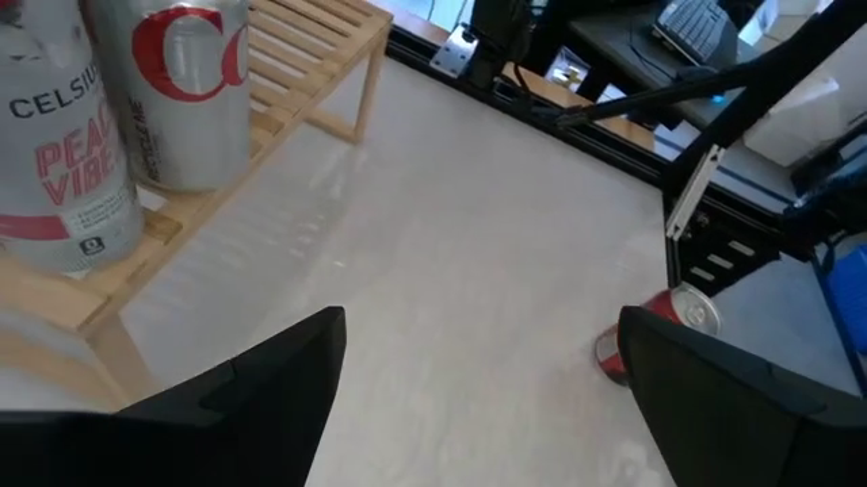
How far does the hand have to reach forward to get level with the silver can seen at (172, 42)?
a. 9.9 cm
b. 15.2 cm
a.
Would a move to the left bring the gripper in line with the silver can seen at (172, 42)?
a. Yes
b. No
a.
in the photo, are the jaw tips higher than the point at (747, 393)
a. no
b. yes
b.
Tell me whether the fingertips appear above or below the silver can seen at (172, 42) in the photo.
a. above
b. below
b.
